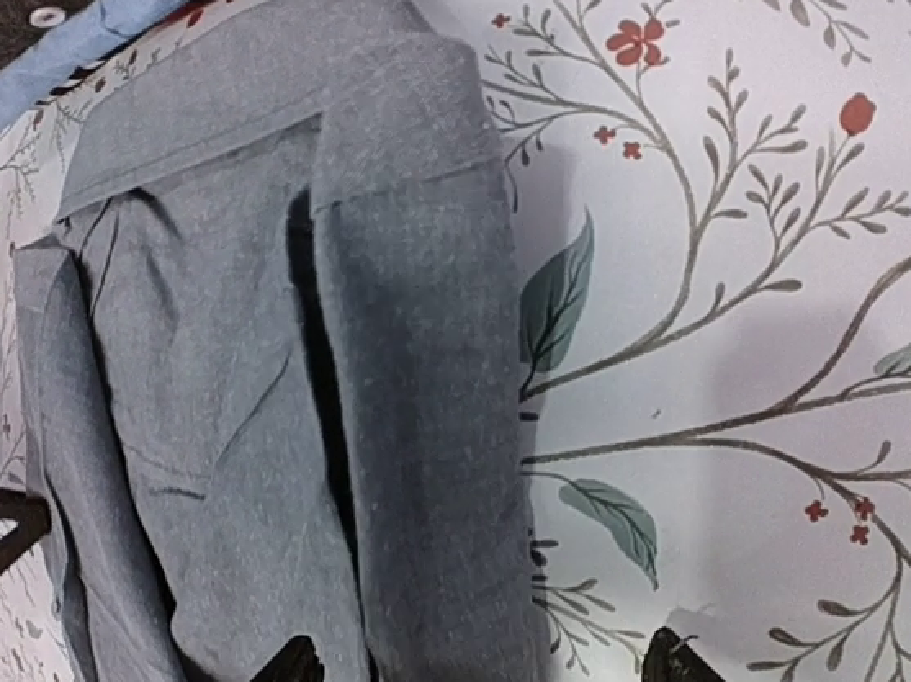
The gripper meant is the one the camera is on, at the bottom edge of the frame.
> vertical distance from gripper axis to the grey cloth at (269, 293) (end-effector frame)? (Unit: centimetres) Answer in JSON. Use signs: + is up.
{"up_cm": 5.2}
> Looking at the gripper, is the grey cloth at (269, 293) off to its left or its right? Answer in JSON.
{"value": "left"}
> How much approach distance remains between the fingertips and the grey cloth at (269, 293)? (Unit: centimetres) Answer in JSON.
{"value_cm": 5.9}
